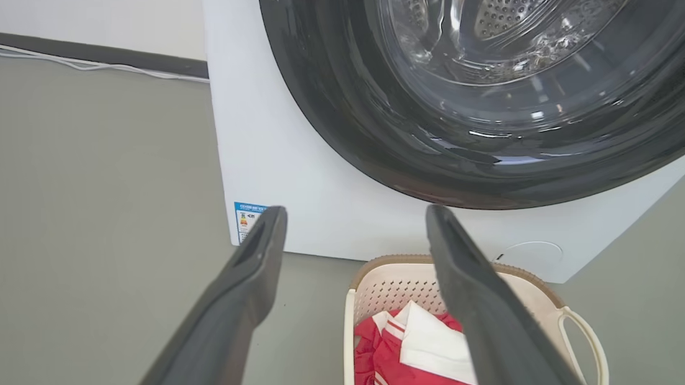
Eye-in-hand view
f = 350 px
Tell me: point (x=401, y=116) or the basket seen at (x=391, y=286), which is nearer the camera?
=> point (x=401, y=116)
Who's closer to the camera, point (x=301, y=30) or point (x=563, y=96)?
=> point (x=301, y=30)
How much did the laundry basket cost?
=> The photo can't tell me what the basket cost.
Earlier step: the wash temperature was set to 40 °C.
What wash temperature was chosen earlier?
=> The wash temperature was set to 40 °C.
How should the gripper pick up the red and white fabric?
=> Pinch a fold gently and lift slowly.
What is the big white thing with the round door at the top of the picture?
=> It is a front-loading washing machine.
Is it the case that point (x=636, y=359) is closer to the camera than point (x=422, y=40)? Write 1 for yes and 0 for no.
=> 0
